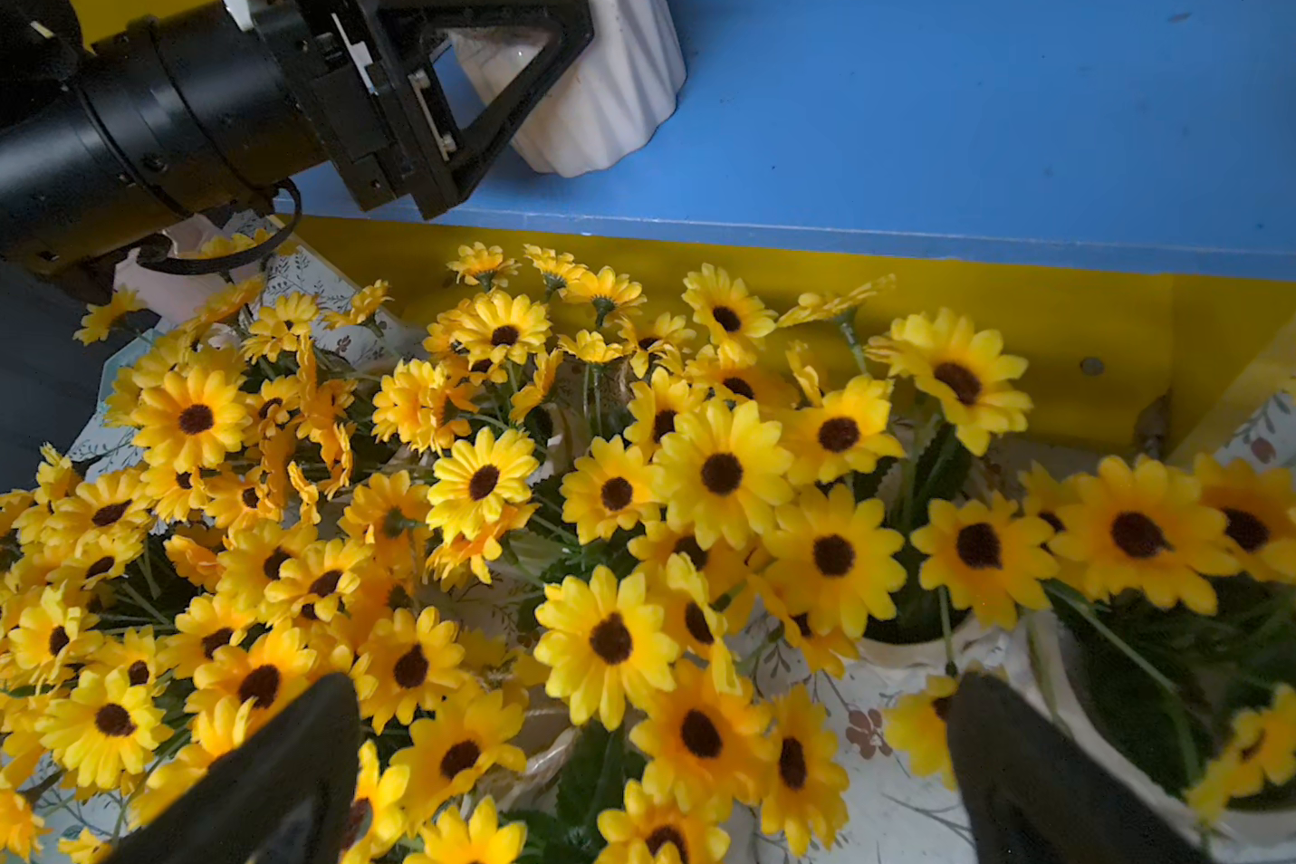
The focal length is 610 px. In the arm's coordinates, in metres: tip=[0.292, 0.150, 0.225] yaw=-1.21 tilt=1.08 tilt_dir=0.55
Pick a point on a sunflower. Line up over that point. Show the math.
Sunflower: pixel (1139, 534)
Spot straight below the gripper: (769, 745)
Error right in the picture ≈ 0.100 m
Error up in the picture ≈ 0.044 m
Picture right, in the arm's axes = (cos(yaw), sin(yaw)) = (cos(-1.21), sin(-1.21)) = (0.353, -0.936)
Picture up, in the arm's axes = (-sin(yaw), cos(yaw)) = (0.936, 0.353)
Move = error right · picture right + error up · picture up = 0.100 · (0.353, -0.936) + 0.044 · (0.936, 0.353) = (0.076, -0.078) m
Goal = tip + move = (0.292, 0.150) + (0.076, -0.078) = (0.368, 0.072) m
Length of the move = √(0.076² + (-0.078)²) = 0.109 m
Lined up before moving (within 0.02 m)? 0.109 ≥ 0.02, so no
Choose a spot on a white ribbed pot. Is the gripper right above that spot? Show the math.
White ribbed pot: pixel (609, 104)
Spot straight below the gripper: (769, 745)
Error right in the picture ≈ -0.042 m
Error up in the picture ≈ 0.218 m
Picture right, in the arm's axes = (cos(yaw), sin(yaw)) = (cos(-1.21), sin(-1.21)) = (0.353, -0.936)
Picture up, in the arm's axes = (-sin(yaw), cos(yaw)) = (0.936, 0.353)
Move = error right · picture right + error up · picture up = -0.042 · (0.353, -0.936) + 0.218 · (0.936, 0.353) = (0.189, 0.116) m
Goal = tip + move = (0.292, 0.150) + (0.189, 0.116) = (0.481, 0.266) m
Length of the move = √(0.189² + 0.116²) = 0.222 m
Lined up (within 0.02 m)? 0.222 ≥ 0.02, so no
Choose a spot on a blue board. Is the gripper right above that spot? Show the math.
Blue board: pixel (1001, 59)
Spot straight below the gripper: (769, 745)
Error right in the picture ≈ 0.108 m
Error up in the picture ≈ 0.203 m
Picture right, in the arm's axes = (cos(yaw), sin(yaw)) = (cos(-1.21), sin(-1.21)) = (0.353, -0.936)
Picture up, in the arm's axes = (-sin(yaw), cos(yaw)) = (0.936, 0.353)
Move = error right · picture right + error up · picture up = 0.108 · (0.353, -0.936) + 0.203 · (0.936, 0.353) = (0.228, -0.029) m
Goal = tip + move = (0.292, 0.150) + (0.228, -0.029) = (0.520, 0.121) m
Length of the move = √(0.228² + (-0.029)²) = 0.230 m
Lined up (within 0.02 m)? 0.230 ≥ 0.02, so no
